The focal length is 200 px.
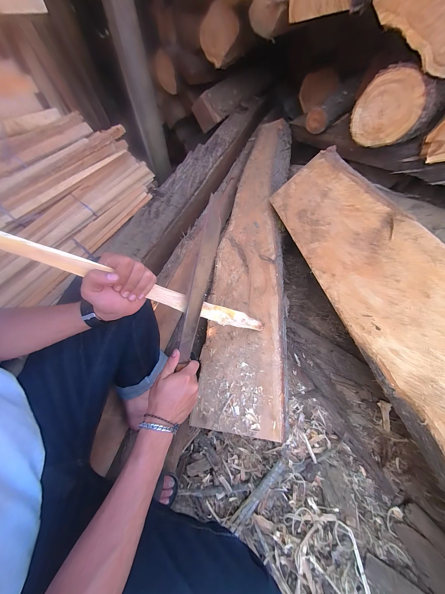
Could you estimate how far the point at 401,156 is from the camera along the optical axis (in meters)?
0.804

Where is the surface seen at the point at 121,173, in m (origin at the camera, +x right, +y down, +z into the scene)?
(-0.468, -0.570, 0.933)

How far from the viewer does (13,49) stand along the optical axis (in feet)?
2.774

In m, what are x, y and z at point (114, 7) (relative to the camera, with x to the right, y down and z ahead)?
(-0.484, -1.295, 0.906)

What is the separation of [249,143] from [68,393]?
1563mm

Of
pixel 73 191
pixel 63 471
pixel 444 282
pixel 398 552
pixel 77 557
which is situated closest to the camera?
pixel 77 557

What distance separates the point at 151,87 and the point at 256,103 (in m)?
0.791

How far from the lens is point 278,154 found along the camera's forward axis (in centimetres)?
108.9

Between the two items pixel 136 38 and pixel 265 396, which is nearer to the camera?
pixel 265 396

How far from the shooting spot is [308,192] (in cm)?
76.4

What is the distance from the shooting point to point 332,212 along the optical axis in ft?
2.216

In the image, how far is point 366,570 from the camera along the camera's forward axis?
496 mm

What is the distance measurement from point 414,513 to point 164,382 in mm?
748

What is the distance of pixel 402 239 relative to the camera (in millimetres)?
533

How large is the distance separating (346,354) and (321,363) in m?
0.092

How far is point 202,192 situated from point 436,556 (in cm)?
149.0

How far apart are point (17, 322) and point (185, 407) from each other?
29.7 cm

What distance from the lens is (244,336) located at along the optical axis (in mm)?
662

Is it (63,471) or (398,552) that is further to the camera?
(398,552)

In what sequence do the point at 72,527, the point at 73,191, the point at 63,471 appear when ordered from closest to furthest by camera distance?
the point at 72,527
the point at 63,471
the point at 73,191

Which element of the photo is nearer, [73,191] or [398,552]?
[398,552]

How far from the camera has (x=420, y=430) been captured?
0.441 meters

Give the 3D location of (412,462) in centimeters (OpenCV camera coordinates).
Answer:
(55.8, 48.5, 59.2)
